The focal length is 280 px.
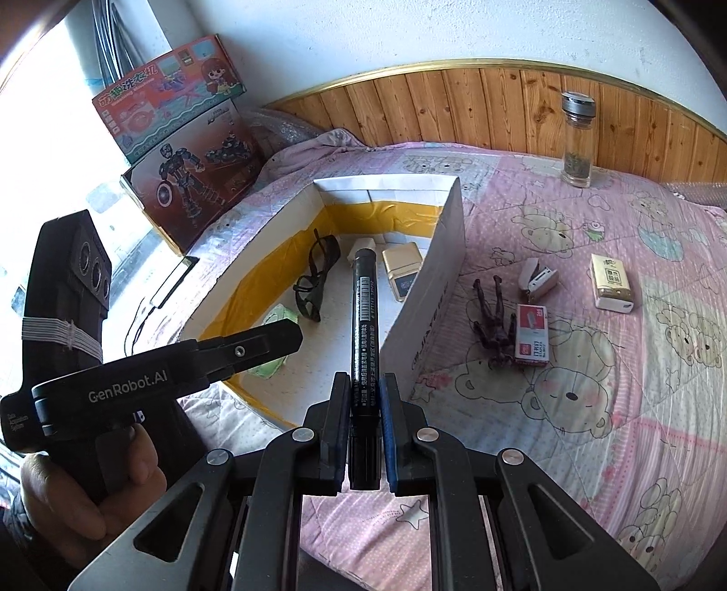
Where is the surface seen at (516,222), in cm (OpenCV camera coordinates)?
(24.0, -13.5, 37.6)

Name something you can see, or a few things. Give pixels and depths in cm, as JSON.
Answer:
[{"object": "box", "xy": [436, 272], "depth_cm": 24.8}, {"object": "black marker", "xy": [364, 318], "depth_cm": 14.2}]

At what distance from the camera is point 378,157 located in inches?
26.21

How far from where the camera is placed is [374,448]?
108mm

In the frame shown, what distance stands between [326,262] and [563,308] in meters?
0.331

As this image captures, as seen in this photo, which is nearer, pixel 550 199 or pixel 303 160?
pixel 550 199

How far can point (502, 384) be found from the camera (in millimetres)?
248

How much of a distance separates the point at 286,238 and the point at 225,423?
26.6cm

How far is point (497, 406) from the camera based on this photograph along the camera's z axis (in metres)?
0.237

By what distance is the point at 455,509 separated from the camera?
1.96 inches

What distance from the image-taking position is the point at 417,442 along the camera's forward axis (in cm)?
7.7

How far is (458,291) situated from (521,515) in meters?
0.311

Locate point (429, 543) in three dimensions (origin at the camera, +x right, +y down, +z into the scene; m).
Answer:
(0.058, 0.205, 0.175)

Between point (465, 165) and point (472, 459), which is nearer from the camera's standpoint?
point (472, 459)

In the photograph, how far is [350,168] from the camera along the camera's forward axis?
0.668 m

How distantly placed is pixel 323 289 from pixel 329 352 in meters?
0.107

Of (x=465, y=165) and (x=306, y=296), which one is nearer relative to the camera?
(x=306, y=296)

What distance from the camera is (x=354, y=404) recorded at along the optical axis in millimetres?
116
